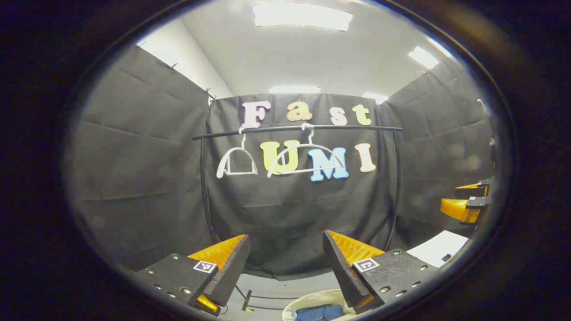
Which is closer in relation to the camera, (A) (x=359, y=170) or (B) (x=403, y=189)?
(B) (x=403, y=189)

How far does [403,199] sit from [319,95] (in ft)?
4.93

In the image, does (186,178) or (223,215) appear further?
(223,215)

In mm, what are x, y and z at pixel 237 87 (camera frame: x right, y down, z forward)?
(-1152, -2114, 2904)

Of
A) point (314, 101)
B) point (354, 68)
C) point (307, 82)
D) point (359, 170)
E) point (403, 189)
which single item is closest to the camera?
point (403, 189)

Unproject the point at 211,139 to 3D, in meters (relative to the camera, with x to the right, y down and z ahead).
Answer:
(-0.723, -0.260, 1.251)

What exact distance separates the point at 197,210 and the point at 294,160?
3.214 feet

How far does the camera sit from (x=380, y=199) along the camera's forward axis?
1.17 metres

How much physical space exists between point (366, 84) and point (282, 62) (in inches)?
72.77

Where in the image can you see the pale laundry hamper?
(298, 302)

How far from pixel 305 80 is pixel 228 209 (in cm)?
308.8

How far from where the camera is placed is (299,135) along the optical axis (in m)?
1.33

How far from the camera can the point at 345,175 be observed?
4.053ft

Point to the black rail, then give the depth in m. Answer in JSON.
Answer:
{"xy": [294, 129], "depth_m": 0.568}

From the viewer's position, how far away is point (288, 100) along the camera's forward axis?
4.692 ft

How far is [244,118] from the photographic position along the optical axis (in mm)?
1351

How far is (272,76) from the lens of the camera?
8.362 feet

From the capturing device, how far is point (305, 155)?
129.8cm

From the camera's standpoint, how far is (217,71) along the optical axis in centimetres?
214.5
